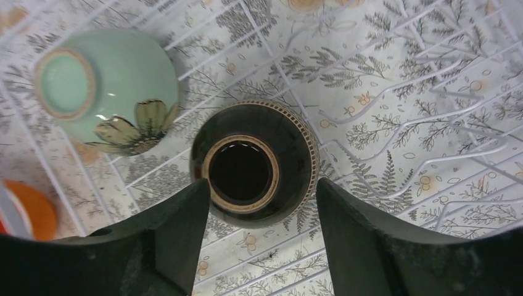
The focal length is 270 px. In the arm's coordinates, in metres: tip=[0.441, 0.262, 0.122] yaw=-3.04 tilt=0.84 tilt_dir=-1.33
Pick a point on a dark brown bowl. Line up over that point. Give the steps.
Dark brown bowl: pixel (247, 166)
Going straight down, the gripper lands at: (269, 176)
Offset right in the image ≈ -0.016 m
Offset up in the image ≈ 0.006 m
Image right, in the arm's axes = (cos(yaw), sin(yaw)) = (cos(-3.04), sin(-3.04)) = (-0.995, -0.101)
Image up, in the arm's axes = (-sin(yaw), cos(yaw)) = (0.101, -0.995)
Move = offset right × image right + offset up × image up = -0.016 × (-0.995, -0.101) + 0.006 × (0.101, -0.995) = (0.017, -0.004) m
Goal = tip + move = (0.441, 0.262) + (0.017, -0.004) = (0.458, 0.258) m
Distance to move = √(0.017² + (-0.004)²) = 0.017 m
Already lined up (within 0.02 m)? 0.017 < 0.02, so yes
